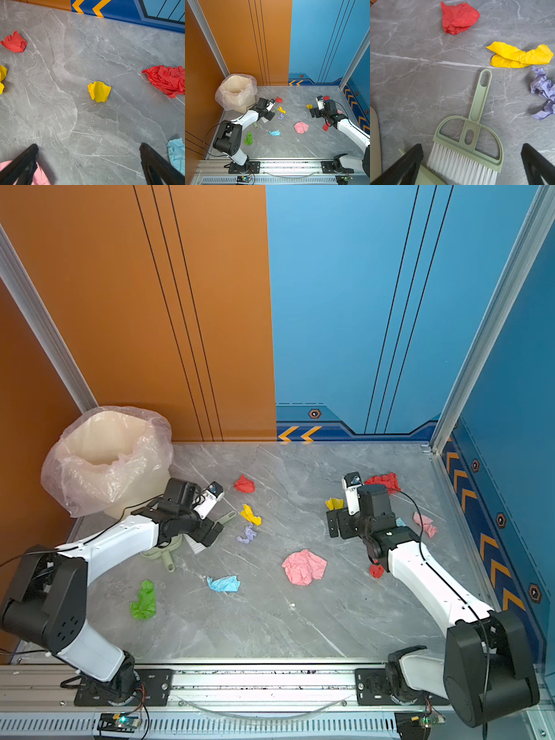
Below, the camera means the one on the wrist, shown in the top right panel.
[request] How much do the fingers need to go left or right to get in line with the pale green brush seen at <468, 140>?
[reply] 0.4 centimeters left to line up with the pale green brush seen at <468, 140>.
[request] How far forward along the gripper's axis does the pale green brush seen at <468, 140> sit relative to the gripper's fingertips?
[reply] The pale green brush seen at <468, 140> is 5.1 centimeters ahead.
